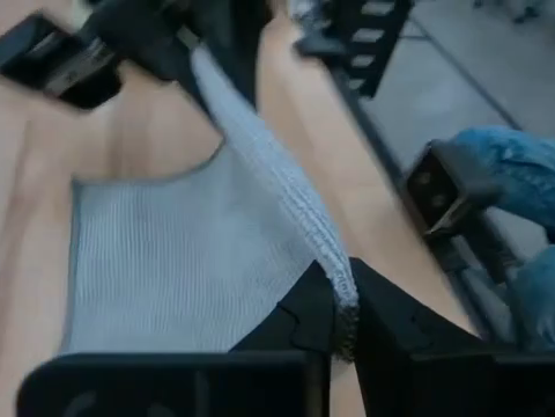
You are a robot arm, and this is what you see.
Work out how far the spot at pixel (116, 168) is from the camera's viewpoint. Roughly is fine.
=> 23cm
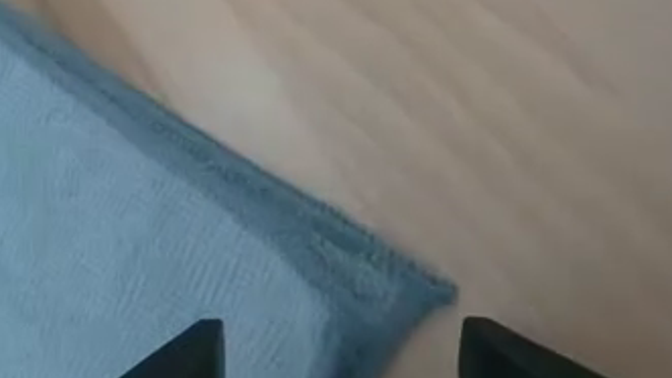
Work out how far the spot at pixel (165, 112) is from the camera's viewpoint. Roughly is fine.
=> 15cm
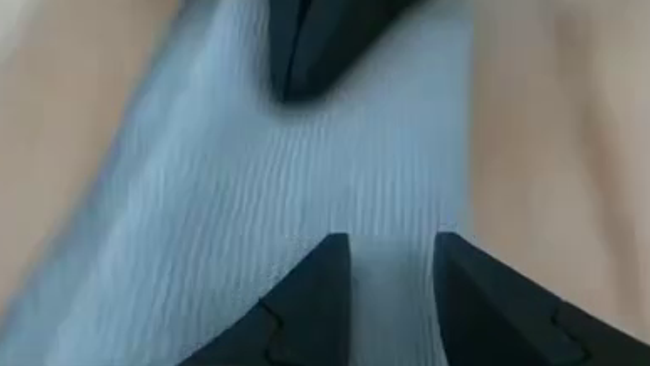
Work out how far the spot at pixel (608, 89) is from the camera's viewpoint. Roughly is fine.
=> 18cm
